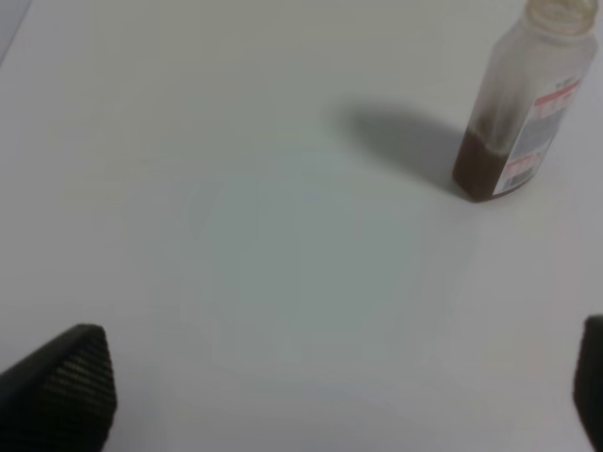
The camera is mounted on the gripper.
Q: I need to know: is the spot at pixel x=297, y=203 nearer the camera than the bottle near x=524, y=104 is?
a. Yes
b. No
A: b
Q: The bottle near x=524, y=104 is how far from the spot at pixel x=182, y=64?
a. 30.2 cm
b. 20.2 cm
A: a
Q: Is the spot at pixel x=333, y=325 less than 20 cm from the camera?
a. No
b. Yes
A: a
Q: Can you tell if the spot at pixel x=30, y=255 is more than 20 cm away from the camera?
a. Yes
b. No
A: a
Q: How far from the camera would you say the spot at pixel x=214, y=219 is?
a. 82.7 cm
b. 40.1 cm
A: b
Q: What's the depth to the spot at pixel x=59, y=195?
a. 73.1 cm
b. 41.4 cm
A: b
